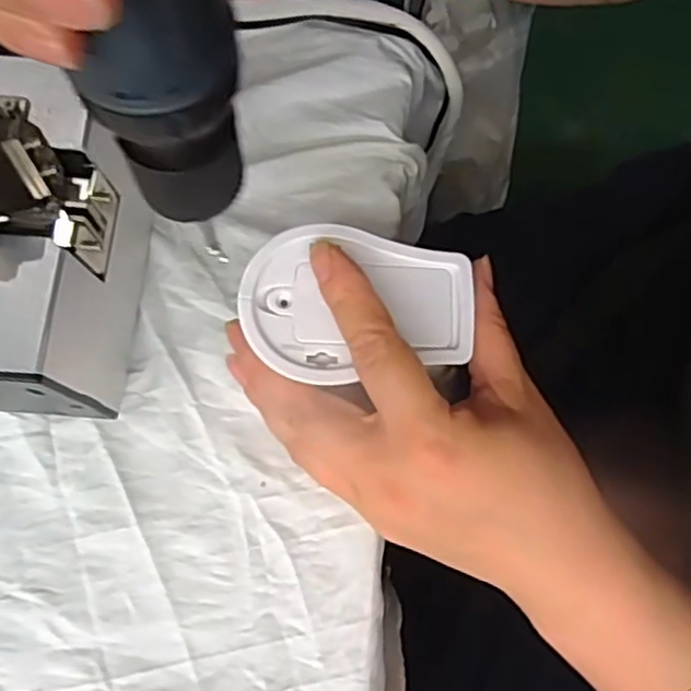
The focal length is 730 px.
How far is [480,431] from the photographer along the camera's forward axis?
0.832 ft

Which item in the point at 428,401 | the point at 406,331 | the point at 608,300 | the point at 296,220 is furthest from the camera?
the point at 608,300

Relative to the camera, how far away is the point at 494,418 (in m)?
0.26

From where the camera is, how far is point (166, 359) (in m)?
0.33

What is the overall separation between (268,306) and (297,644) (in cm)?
13.7

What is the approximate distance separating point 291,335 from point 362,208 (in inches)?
3.70

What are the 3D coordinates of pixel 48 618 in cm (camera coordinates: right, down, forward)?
(-12.0, 11.1, 30.3)

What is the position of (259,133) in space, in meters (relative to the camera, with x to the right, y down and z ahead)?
(-0.041, -0.103, 0.357)

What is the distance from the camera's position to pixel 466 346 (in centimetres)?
28.0

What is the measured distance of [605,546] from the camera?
258mm

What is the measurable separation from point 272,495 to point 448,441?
96mm

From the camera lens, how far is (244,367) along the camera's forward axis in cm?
29.3

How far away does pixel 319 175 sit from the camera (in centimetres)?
34.9

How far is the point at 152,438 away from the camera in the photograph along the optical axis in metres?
0.32

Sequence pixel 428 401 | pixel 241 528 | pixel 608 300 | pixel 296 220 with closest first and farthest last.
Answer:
pixel 428 401 < pixel 241 528 < pixel 296 220 < pixel 608 300

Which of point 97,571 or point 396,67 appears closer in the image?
point 97,571

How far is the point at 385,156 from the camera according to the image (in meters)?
0.35

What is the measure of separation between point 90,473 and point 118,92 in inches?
7.89

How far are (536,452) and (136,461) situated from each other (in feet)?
0.56

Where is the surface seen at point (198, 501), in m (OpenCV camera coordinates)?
(-0.062, 0.066, 0.313)

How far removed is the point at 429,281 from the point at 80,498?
0.572 ft

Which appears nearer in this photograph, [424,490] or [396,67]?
[424,490]

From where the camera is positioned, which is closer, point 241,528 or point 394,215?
point 241,528
